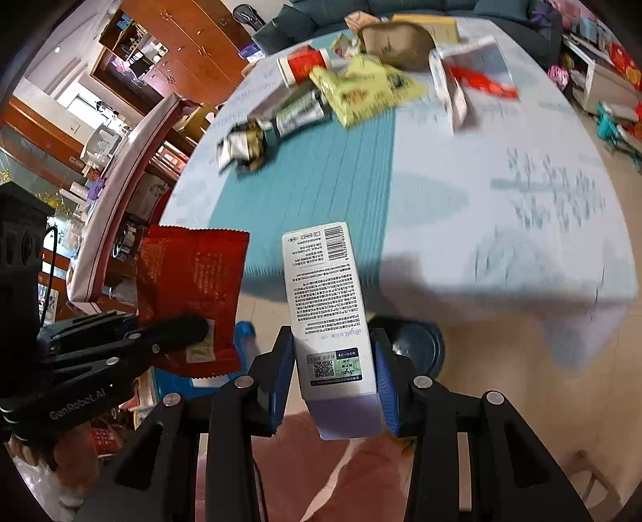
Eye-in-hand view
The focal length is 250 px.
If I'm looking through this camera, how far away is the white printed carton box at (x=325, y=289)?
110 millimetres
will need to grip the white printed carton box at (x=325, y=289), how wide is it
32 millimetres
